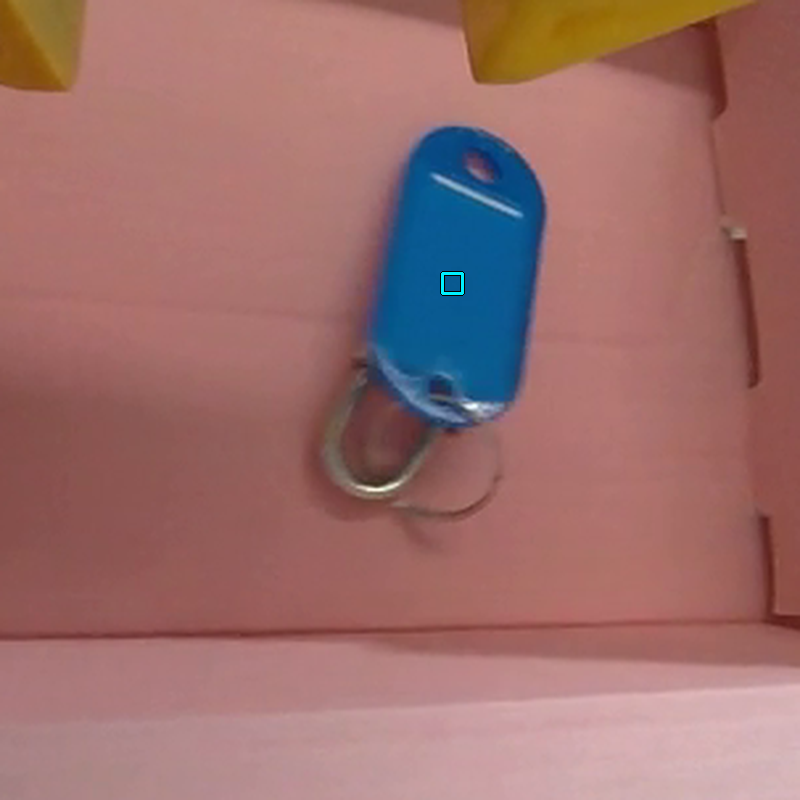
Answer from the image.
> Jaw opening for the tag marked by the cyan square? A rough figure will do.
about 2 cm
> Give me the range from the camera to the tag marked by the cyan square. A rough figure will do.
about 14 cm
